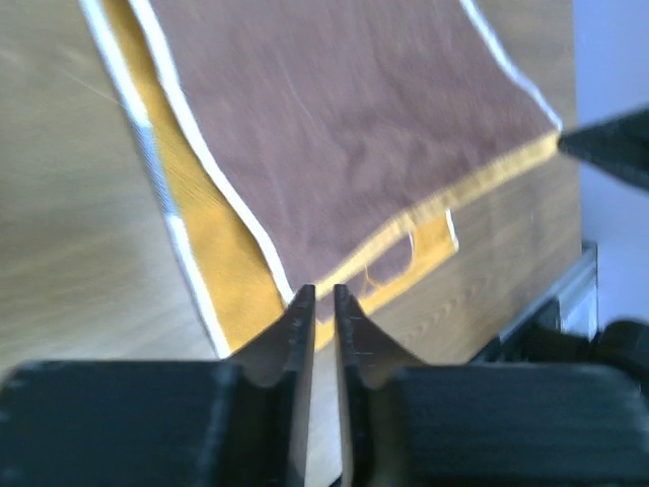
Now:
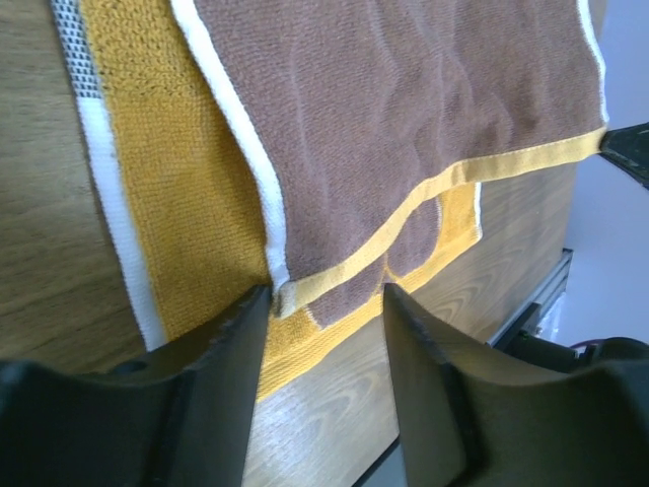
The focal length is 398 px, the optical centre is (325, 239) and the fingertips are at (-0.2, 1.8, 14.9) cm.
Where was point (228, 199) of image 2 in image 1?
[248, 253]
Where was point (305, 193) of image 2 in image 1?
[289, 242]
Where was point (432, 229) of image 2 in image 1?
[407, 247]
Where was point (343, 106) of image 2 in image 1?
[311, 185]
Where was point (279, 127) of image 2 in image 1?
[270, 210]
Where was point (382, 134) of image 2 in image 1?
[346, 192]
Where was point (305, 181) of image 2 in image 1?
[288, 236]
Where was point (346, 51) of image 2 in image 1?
[307, 155]
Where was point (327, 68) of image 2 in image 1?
[296, 168]
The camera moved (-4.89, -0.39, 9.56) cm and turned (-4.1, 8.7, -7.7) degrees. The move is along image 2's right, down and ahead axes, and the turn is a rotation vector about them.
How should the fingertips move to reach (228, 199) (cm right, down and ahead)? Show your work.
Same point in image 1: (248, 253)
Lens distortion: small
Without the rotation = (248, 253) rotated by (4.1, -8.7, 7.7) degrees = (184, 209)
Parallax in x = 184 - 228 = -44 px
Pixels from centre = 184 - 325 = -141 px
Depth = (focal length × move right - pixels from centre × move ahead) / parallax = (398 × (-4.89) - (-141) × 9.56) / (-44) = (-1946.22 - (-1347.96)) / (-44) = -598.26 / (-44) = 13.6 cm
Right of the camera = (x - centre x) × depth / focal length = (228 - 325) × 13.6 / 398 = -3.3 cm
Down from the camera = (y - centre y) × depth / focal length = (199 - 239) × 13.6 / 398 = -1.4 cm
Offset = (right, down, depth) - fingertips = (-3.3, -1.4, 13.6) - (-0.2, 1.8, 14.9) = (-3.1, -3.2, -1.3) cm
Is that point where the fingertips would close? no
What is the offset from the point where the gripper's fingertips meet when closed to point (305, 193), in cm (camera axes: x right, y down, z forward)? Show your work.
Same point in image 1: (289, 242)
Lens distortion: small
Without the rotation = (289, 242) rotated by (4.1, -8.7, 7.7) degrees = (229, 204)
Parallax in x = 229 - 305 = -76 px
Pixels from centre = 229 - 325 = -96 px
Depth = (focal length × move right - pixels from centre × move ahead) / parallax = (398 × (-4.89) - (-96) × 9.56) / (-76) = (-1946.22 - (-917.76)) / (-76) = -1028.46 / (-76) = 13.5 cm
Right of the camera = (x - centre x) × depth / focal length = (305 - 325) × 13.5 / 398 = -0.7 cm
Down from the camera = (y - centre y) × depth / focal length = (193 - 239) × 13.5 / 398 = -1.6 cm
Offset = (right, down, depth) - fingertips = (-0.7, -1.6, 13.5) - (-0.2, 1.8, 14.9) = (-0.5, -3.4, -1.4) cm
Is that point where the fingertips would close? no
